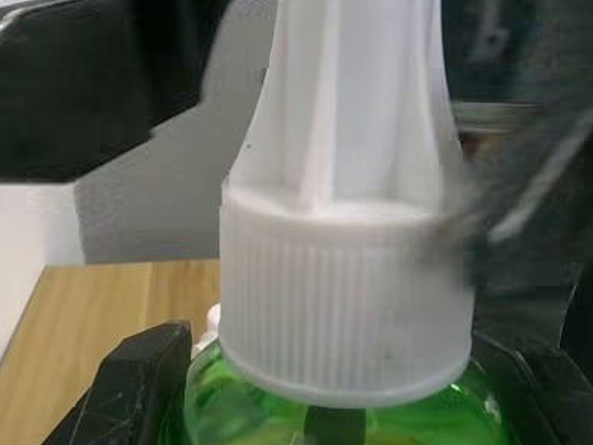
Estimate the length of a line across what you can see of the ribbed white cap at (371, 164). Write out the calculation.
Physical size ~ 2.3 cm
Edges: (233, 164), (460, 164)
Size in pixels = 460 - 233 = 227 px
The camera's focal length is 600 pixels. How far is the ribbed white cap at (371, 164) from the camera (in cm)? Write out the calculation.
Distance from the camera = focal length * physical size / size in pixels = 600 * 2.3 / 227 = 6.1 cm
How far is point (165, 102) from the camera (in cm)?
11.6
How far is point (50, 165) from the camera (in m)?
0.09
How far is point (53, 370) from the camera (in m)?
0.41
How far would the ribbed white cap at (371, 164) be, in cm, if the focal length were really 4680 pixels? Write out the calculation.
Distance from the camera = focal length * physical size / size in pixels = 4680 * 2.3 / 227 = 47.4 cm
